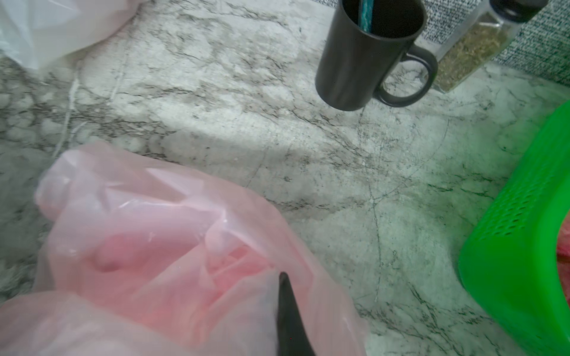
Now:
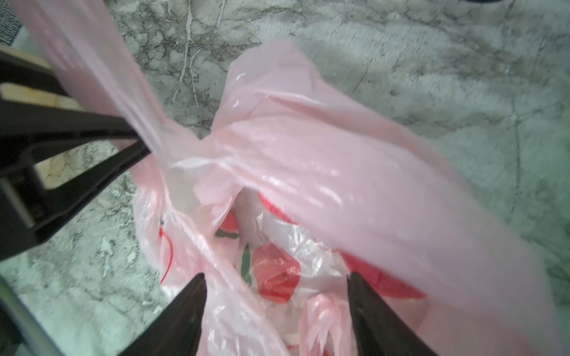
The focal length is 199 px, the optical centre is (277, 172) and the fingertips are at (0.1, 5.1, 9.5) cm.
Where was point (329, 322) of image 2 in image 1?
out of view
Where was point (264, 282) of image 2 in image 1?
out of view
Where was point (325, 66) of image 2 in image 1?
[227, 150]
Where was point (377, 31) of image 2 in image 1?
[271, 122]
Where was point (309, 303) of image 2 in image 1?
out of view
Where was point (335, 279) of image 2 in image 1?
out of view
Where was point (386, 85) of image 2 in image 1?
[281, 172]
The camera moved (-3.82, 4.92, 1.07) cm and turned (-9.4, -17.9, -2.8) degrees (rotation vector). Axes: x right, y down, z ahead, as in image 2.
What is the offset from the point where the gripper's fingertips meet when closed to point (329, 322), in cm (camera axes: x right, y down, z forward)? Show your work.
Match in image 1: out of view, so can't triangulate
Estimated depth ≈ 16.2 cm
Right of the camera ≈ 4.3 cm
Down from the camera ≈ 11.4 cm
Offset = (right, down, depth) - fingertips = (4.3, 11.4, 16.2) - (0.1, 5.1, 9.5) = (4.2, 6.3, 6.7) cm
Between the fingers? no
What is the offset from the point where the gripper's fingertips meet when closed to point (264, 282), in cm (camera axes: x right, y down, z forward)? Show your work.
Match in image 1: out of view, so can't triangulate
Estimated depth ≈ 19.2 cm
Right of the camera ≈ -1.3 cm
Down from the camera ≈ 9.9 cm
Offset = (right, down, depth) - fingertips = (-1.3, 9.9, 19.2) - (0.1, 5.1, 9.5) = (-1.4, 4.8, 9.7) cm
Between the fingers? no
